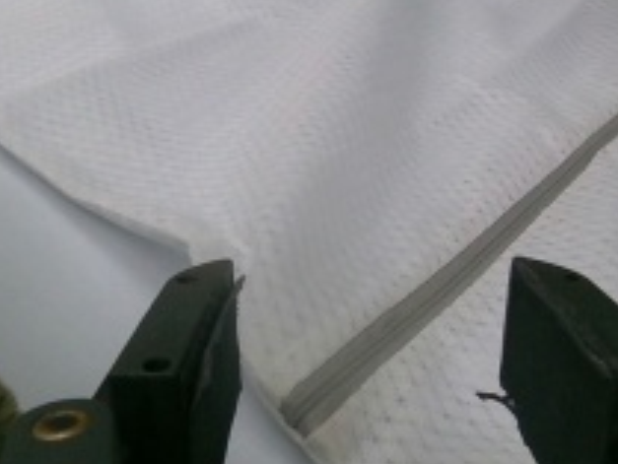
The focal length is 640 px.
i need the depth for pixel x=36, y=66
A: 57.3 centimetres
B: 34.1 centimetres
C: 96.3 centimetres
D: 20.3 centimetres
B
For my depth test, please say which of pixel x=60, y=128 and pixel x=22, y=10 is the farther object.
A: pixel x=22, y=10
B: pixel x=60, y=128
A
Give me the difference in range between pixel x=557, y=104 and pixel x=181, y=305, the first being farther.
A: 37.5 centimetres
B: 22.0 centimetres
B
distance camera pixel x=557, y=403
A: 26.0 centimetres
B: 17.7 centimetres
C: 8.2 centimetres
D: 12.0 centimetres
C
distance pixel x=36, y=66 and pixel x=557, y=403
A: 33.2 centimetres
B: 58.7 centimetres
A
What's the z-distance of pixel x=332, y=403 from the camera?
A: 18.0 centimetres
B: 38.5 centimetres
A
